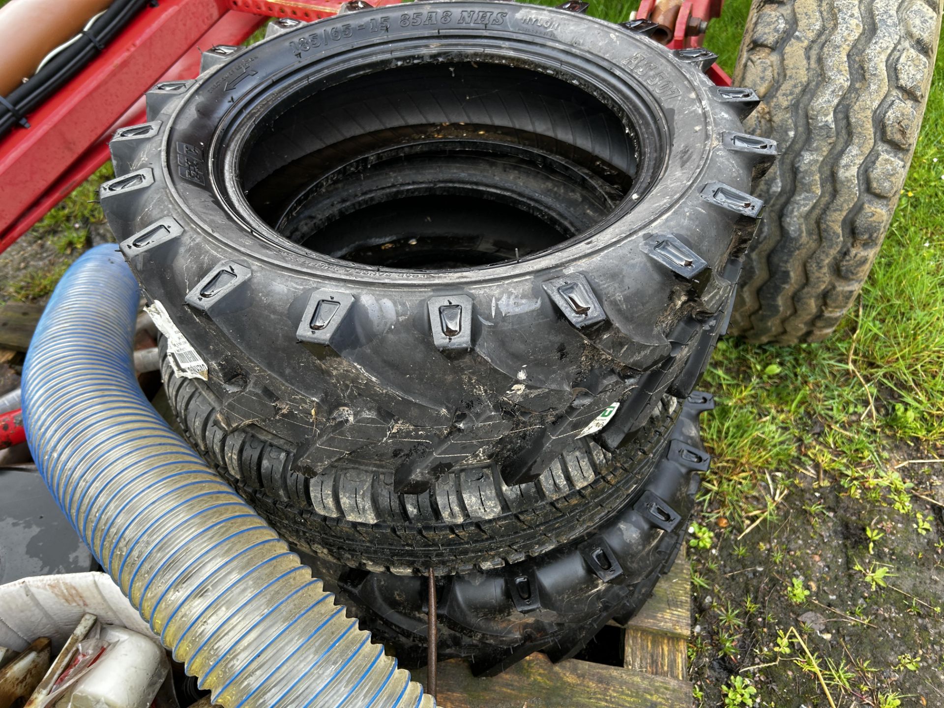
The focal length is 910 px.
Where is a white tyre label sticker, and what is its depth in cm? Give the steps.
Pixel: (177, 345)
Endpoints: (151, 305), (205, 380)
Span in pixels = √((205 − 151)² + (380 − 305)²) = 92 px
Real span ≈ 10.0 cm
Depth = focal length × real span ÷ span in pixels = 910 × 10.0 ÷ 92 = 98.9 cm
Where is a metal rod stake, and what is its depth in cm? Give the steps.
Pixel: (431, 638)
Endpoints: (431, 568), (432, 698)
Span in pixels = √((432 − 431)² + (698 − 568)²) = 130 px
Real span ≈ 15.0 cm
Depth = focal length × real span ÷ span in pixels = 910 × 15.0 ÷ 130 = 105.0 cm
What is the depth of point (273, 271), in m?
0.888
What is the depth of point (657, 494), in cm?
123.3
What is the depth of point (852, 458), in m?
1.535
